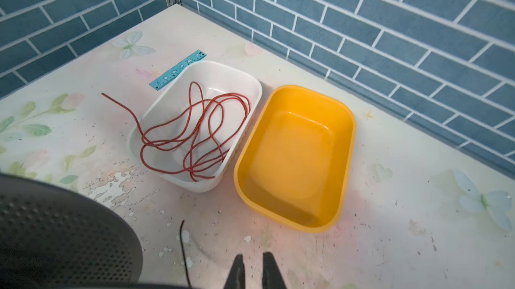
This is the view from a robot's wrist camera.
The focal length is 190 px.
How far do the fingertips need to slide left or right to match up with the yellow tub at (x=293, y=157) (cm)?
Answer: 8.5 cm to the right to line up with the yellow tub at (x=293, y=157).
Find the gripper displacement, left-right and up-down in the camera view, that aligns it with the white tub at (x=255, y=92). Give it in cm.
Answer: Translate 1.4 cm to the right and 1.3 cm up.
How far ahead of the fingertips is the yellow tub at (x=293, y=157), measured along the gripper's pointing direction (cm)?
Answer: 27.2 cm in the pointing direction.
From the tips of the fingers, how far forward along the approach axis is the white tub at (x=255, y=92) (cm)?
Answer: Estimated 33.9 cm.
